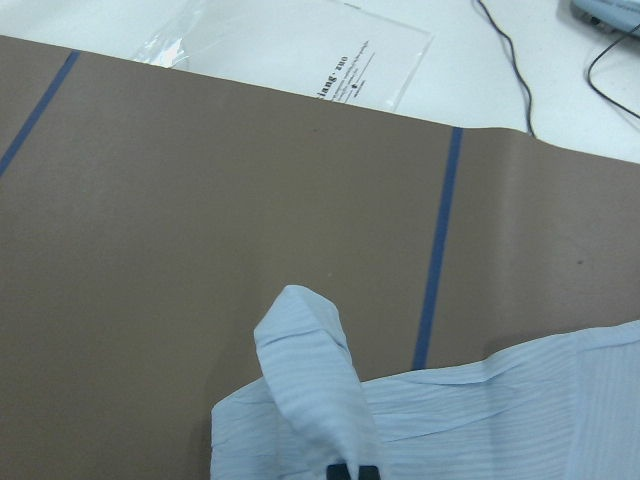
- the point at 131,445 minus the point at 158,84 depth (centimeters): -14
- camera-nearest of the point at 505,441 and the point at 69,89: point at 505,441
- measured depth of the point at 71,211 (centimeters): 41
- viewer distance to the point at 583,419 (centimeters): 34
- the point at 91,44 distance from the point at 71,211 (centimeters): 33
